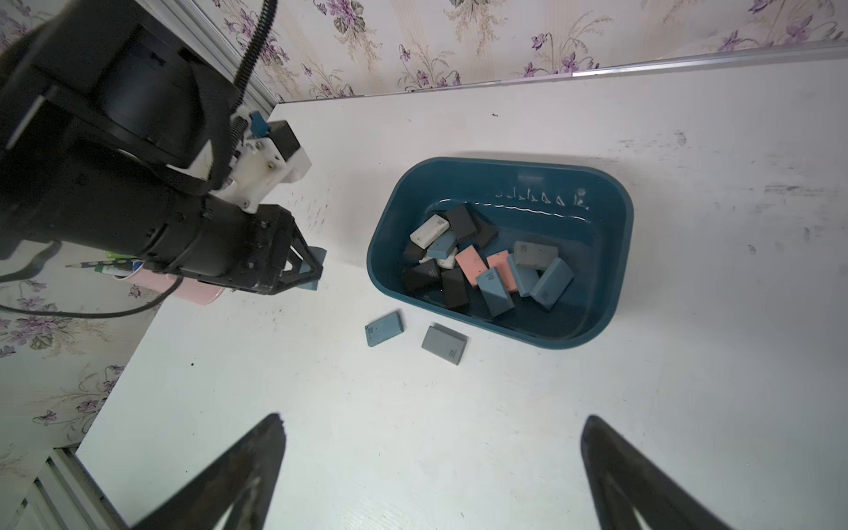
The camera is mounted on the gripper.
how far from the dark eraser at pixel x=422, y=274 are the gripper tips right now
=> The dark eraser at pixel x=422, y=274 is located 261 mm from the end effector's fingertips.
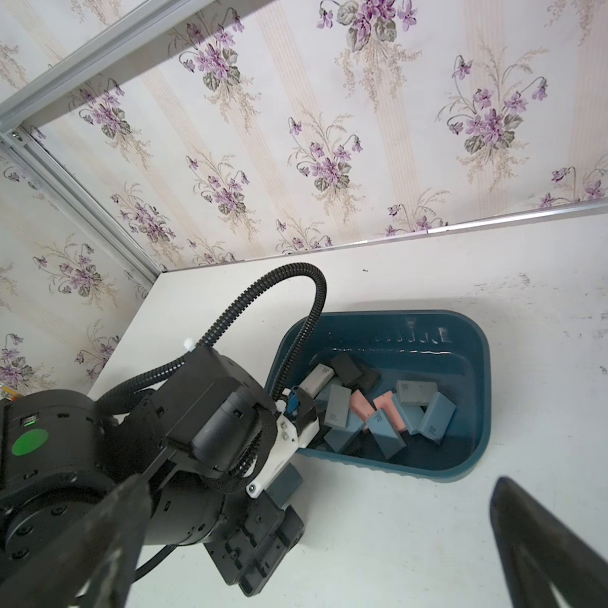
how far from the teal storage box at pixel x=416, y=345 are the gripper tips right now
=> The teal storage box at pixel x=416, y=345 is located 348 mm from the end effector's fingertips.
